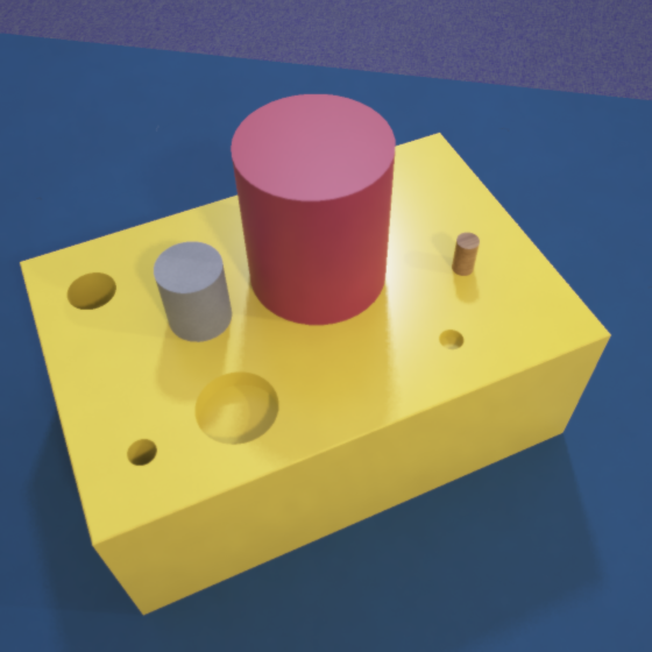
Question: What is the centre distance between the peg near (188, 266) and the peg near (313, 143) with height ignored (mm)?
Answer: 48 millimeters

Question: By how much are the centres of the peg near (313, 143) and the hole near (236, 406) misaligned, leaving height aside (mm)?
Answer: 66 millimeters

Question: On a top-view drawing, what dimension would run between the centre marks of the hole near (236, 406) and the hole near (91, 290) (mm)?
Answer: 78 millimeters

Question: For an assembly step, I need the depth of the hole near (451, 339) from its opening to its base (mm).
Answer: 4 millimeters

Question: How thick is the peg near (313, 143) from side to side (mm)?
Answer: 52 millimeters

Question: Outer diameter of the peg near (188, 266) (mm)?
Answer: 23 millimeters

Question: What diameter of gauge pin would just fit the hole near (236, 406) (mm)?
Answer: 28 millimeters

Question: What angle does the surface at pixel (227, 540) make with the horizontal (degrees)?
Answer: 90 degrees

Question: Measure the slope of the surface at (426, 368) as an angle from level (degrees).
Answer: 0 degrees

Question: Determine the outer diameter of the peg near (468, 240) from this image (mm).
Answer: 9 millimeters

